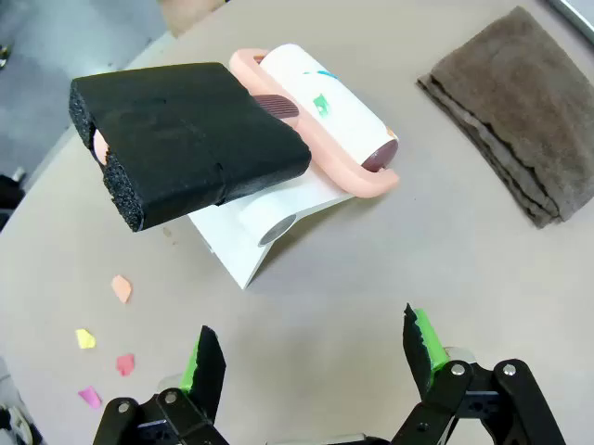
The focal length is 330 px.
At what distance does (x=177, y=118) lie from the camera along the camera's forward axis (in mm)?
120

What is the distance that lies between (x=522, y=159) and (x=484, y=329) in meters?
0.13

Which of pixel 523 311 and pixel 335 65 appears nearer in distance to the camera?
pixel 523 311

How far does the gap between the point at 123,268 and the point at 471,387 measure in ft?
0.88

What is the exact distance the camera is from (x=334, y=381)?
0.23 meters

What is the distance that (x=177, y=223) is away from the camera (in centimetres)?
25.7

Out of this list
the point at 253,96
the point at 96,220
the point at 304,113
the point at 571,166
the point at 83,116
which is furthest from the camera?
the point at 96,220

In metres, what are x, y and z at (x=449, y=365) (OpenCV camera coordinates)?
(0.047, 0.040, 0.095)

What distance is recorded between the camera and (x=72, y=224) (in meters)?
0.27

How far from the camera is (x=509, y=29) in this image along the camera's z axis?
0.758ft

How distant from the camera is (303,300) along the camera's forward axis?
9.39 inches

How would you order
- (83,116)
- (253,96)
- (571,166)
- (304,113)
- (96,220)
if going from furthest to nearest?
(96,220) → (571,166) → (304,113) → (253,96) → (83,116)

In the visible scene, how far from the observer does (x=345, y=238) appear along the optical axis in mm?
240

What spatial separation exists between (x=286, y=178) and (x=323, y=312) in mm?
122

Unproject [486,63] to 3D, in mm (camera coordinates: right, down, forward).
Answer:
(158, -152, 231)

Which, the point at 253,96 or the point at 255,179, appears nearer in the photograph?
the point at 255,179

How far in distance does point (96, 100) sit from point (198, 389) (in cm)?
11.4

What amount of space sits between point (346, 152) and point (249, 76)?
7.6 centimetres

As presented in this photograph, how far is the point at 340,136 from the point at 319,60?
0.401 feet

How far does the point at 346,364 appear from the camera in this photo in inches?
9.04

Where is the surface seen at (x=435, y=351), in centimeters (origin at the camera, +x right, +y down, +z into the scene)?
(4.5, 3.8, 10.4)

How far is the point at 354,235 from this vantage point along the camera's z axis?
239 mm
